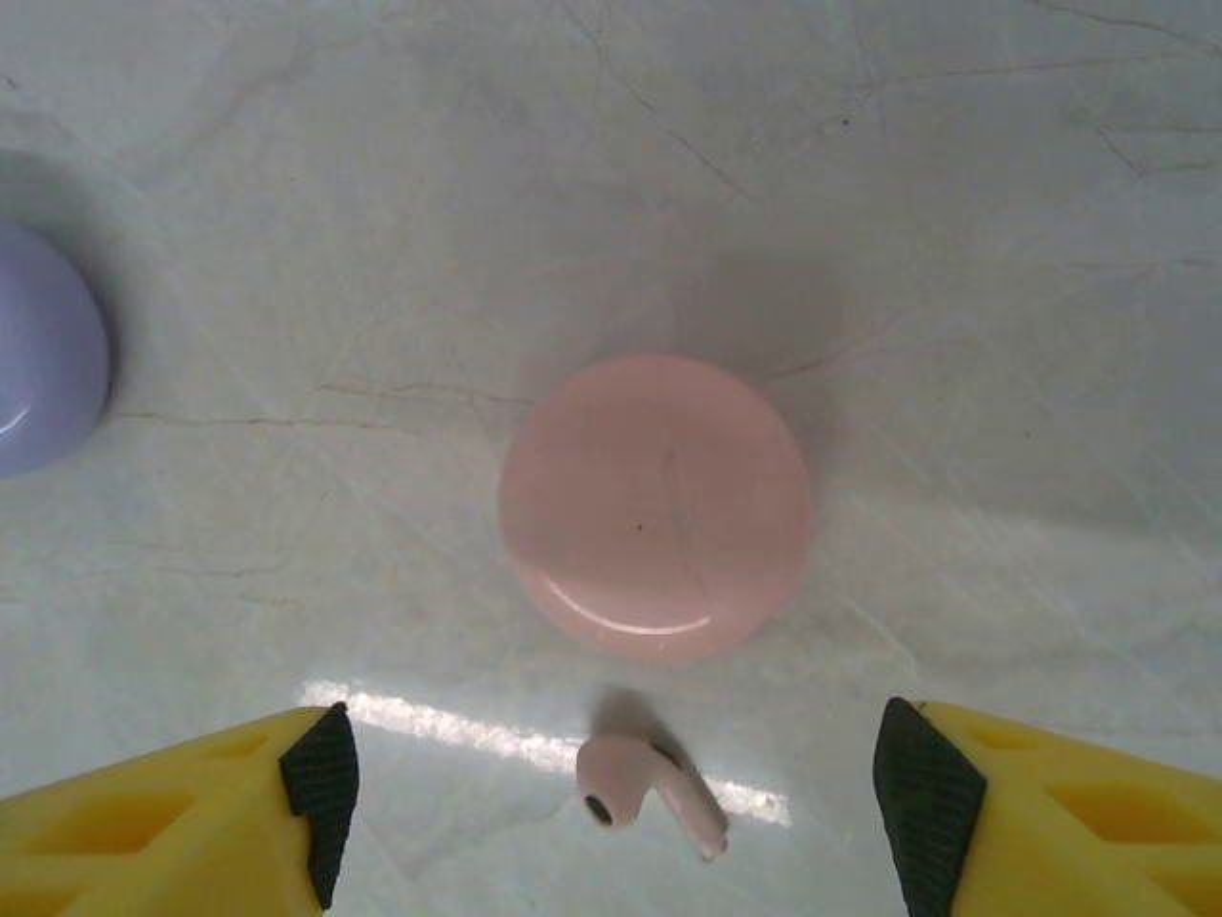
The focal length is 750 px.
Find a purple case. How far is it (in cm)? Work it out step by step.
Pixel: (39, 373)
Opposite edges: (56, 249), (56, 459)
Apparent size = 459 − 249 = 210 px
True size ≈ 3.9 cm
Depth = focal length × true size / apparent size = 750 × 3.9 / 210 = 13.9 cm
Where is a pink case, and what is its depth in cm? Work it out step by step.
Pixel: (655, 503)
Opposite edges: (499, 506), (812, 506)
Apparent size = 812 − 499 = 313 px
True size ≈ 4.9 cm
Depth = focal length × true size / apparent size = 750 × 4.9 / 313 = 11.7 cm
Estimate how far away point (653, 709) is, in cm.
14.0
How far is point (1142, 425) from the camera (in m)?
0.115
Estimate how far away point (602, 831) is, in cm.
14.6
